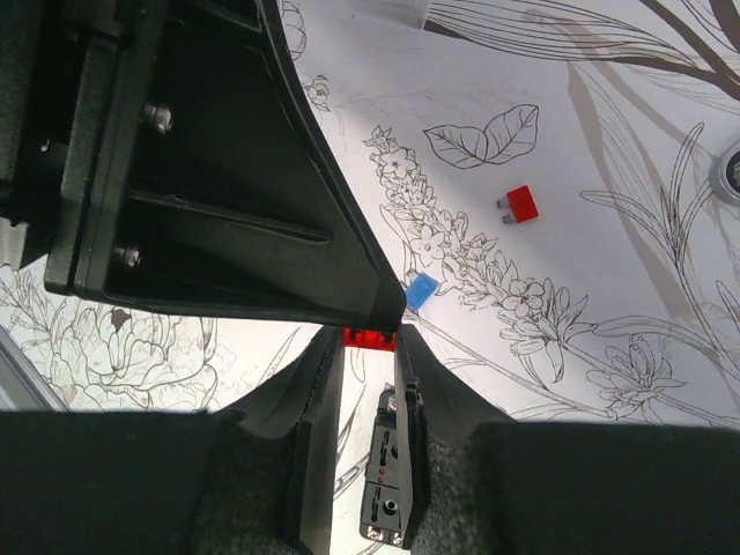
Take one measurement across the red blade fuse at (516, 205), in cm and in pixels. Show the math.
Real size ≈ 1.8 cm
Endpoints: (511, 191), (523, 221)
Apparent size = √((523 − 511)² + (221 − 191)²) = 32 px
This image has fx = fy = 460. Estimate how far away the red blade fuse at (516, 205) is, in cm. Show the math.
Depth = focal length × real size ÷ apparent size = 460 × 1.8 ÷ 32 = 25.9 cm
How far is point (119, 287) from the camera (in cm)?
9.6
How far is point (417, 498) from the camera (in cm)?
6.7
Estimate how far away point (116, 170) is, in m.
0.089
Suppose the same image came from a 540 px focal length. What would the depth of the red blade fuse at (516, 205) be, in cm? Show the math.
Depth = focal length × real size ÷ apparent size = 540 × 1.8 ÷ 32 = 30.4 cm
